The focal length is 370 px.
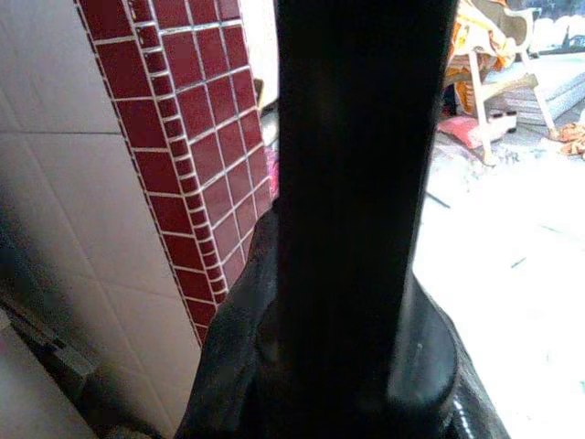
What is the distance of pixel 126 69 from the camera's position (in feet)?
1.058

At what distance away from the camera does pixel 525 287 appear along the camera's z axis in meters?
1.087

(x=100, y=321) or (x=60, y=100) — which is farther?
(x=100, y=321)

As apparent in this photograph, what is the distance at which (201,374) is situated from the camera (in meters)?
0.063

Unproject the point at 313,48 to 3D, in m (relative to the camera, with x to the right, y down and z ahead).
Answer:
(0.003, -0.024, 0.051)

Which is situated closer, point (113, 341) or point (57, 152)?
point (57, 152)

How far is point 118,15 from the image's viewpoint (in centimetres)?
29.8

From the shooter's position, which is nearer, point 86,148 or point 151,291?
point 86,148

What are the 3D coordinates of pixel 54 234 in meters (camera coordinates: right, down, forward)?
(-0.354, 0.026, 0.543)

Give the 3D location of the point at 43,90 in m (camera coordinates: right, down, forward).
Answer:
(-0.264, -0.133, 0.388)

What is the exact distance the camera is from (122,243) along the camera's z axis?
0.482 metres

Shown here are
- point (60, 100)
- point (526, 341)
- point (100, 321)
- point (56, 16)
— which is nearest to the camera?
point (56, 16)

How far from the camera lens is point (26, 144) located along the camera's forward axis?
453 millimetres

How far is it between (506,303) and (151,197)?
103.6 centimetres

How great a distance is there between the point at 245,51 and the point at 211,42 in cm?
7.3

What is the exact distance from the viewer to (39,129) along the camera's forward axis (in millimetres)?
427

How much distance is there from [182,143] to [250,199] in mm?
148

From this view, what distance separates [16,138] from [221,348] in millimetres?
524

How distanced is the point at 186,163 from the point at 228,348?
1.067ft

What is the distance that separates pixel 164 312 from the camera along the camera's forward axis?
20.84 inches

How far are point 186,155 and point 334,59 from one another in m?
0.332

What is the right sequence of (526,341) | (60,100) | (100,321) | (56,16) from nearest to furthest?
(56,16) → (60,100) → (100,321) → (526,341)

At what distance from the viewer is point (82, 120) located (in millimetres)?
388
